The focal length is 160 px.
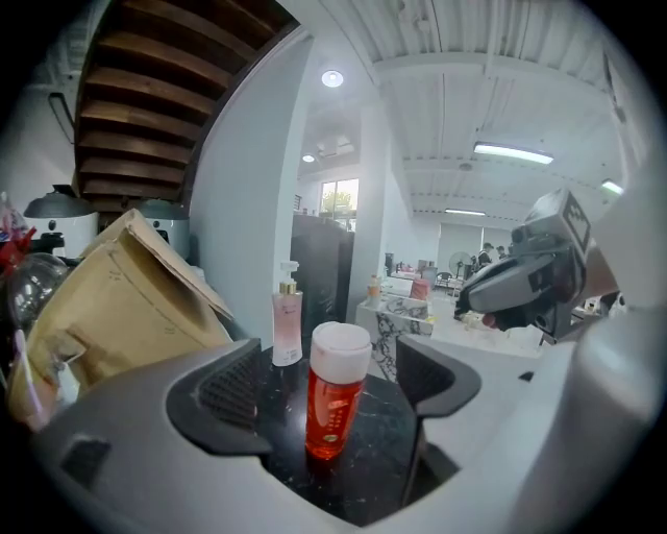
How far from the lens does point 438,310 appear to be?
10.425 feet

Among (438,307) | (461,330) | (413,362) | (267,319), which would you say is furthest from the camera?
(438,307)

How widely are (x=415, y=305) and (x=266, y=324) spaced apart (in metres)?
1.092

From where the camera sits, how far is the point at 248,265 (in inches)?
29.74

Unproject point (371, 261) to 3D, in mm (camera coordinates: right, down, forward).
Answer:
(342, -17, 1327)

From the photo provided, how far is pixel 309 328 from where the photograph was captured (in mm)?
990

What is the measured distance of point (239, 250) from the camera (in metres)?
0.800

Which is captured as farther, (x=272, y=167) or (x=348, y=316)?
(x=348, y=316)

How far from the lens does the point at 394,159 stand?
2.285 meters

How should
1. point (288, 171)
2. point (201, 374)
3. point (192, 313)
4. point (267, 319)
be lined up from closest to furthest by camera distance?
1. point (201, 374)
2. point (192, 313)
3. point (288, 171)
4. point (267, 319)

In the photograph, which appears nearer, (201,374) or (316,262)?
(201,374)

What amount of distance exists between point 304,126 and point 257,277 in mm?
802

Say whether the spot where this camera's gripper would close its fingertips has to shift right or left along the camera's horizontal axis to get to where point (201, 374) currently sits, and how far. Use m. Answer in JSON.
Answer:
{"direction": "left", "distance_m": 0.056}

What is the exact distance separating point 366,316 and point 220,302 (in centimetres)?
82.3

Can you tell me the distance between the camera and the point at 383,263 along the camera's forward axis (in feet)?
4.606

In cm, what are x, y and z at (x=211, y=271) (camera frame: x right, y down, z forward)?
(-97.6, 6.9, 108.5)

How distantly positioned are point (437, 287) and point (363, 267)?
4.605m

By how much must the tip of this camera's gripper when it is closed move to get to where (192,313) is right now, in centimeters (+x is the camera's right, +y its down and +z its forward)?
(-28.1, 4.5, 12.9)

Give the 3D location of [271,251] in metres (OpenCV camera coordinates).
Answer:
(-0.261, -0.049, 0.650)

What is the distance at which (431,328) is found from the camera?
0.725 m

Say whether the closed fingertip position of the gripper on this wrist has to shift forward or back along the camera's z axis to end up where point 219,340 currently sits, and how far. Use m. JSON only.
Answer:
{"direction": "forward", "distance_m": 0.196}

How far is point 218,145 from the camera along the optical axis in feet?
3.461

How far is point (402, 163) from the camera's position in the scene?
2572mm

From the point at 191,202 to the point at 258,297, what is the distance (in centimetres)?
184.6

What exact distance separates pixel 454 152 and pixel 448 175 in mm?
829

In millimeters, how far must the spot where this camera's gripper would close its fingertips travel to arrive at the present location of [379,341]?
935

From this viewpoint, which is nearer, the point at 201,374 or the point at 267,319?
the point at 201,374
